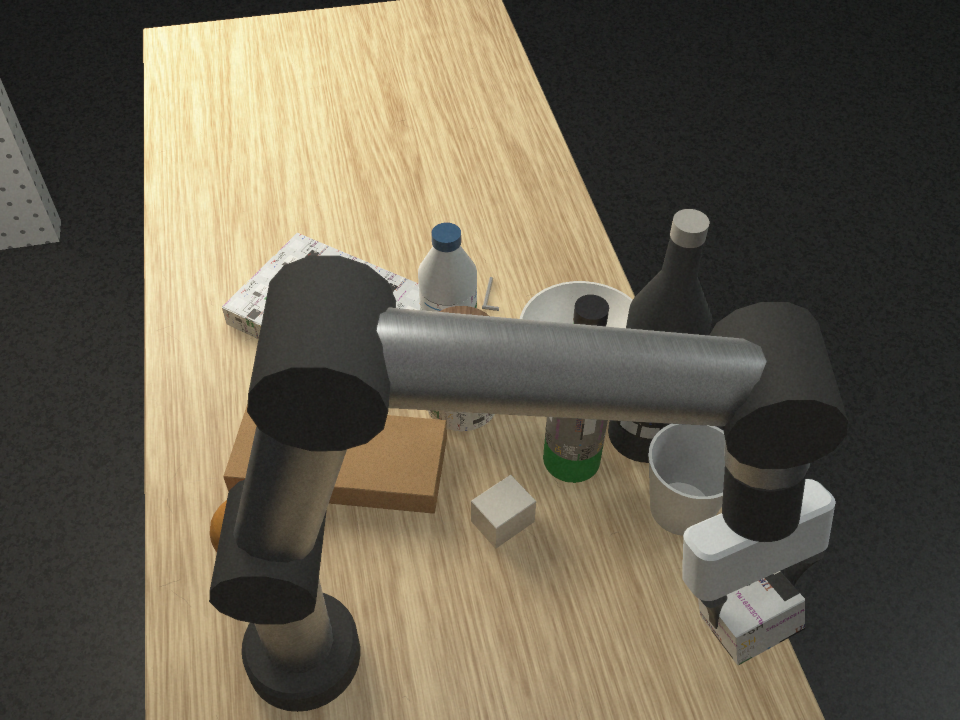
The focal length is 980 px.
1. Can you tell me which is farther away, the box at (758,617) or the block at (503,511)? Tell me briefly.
The block lies farther out.
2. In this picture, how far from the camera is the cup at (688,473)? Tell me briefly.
It's roughly 99.4 cm from the lens.
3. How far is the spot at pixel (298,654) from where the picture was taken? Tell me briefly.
Maybe 81.3 cm.
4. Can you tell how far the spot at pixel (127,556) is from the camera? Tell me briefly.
190.0 cm, roughly.
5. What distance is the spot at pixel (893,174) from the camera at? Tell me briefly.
265.7 cm.
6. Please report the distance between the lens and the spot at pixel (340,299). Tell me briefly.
54.3 cm.
